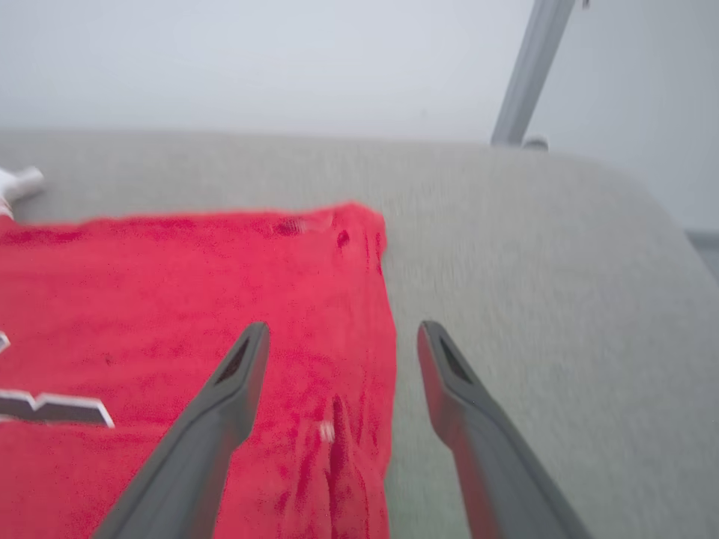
The point at x=512, y=168 appears at a camera distance of 357 millimeters.
Measured from the camera, the point at x=712, y=173 sits behind the point at x=161, y=352 by 412 millimeters.
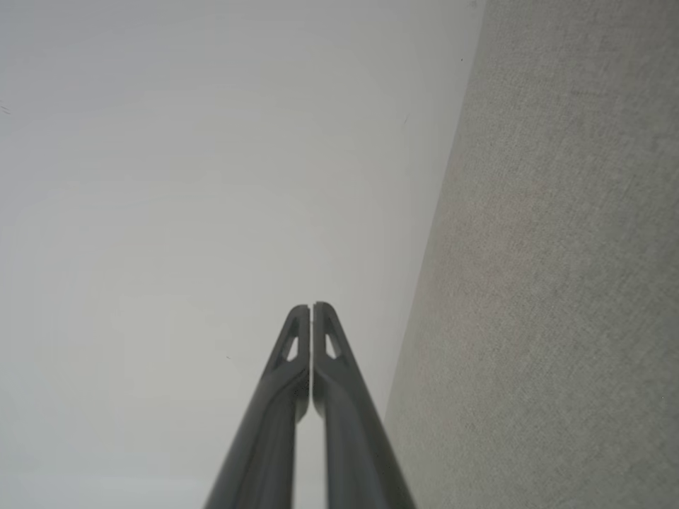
The point at x=664, y=410 appears at a camera distance of 143 millimeters.
Measured from the camera, the point at x=457, y=304 sits behind the point at x=552, y=331 by 121 millimeters.
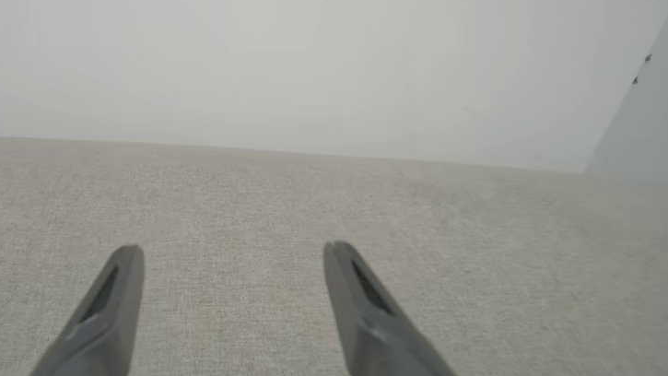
The point at x=341, y=44 appears at a camera distance of 611 millimeters.
